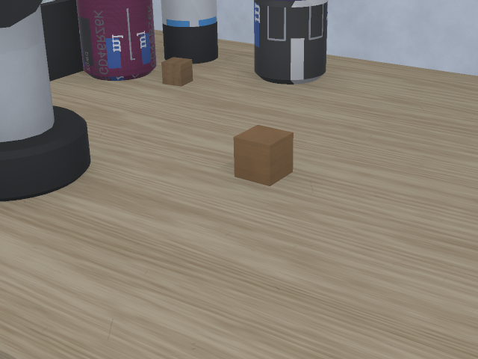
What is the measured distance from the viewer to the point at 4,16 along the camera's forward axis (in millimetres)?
454

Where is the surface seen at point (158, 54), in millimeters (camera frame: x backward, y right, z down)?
(-843, -91, -141)

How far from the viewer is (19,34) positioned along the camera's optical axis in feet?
1.566

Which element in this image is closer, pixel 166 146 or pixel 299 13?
pixel 166 146

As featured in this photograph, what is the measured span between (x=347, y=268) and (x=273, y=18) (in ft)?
1.171

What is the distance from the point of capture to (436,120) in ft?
2.046

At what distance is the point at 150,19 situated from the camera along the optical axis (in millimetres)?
746

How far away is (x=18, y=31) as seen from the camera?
47.6cm

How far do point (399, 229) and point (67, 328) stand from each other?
20.3 cm

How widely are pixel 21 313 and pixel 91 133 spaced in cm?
26.0

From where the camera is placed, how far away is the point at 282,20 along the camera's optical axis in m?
0.698

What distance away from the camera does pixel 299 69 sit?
0.716 metres

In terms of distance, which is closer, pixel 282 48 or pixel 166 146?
pixel 166 146

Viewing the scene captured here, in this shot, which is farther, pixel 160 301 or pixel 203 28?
pixel 203 28

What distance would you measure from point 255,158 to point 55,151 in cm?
13.4

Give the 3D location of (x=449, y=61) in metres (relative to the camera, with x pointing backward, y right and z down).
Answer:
(-0.900, 0.255, -0.142)

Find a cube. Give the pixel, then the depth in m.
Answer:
(177, 71), 0.723 m

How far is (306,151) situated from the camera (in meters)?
0.565
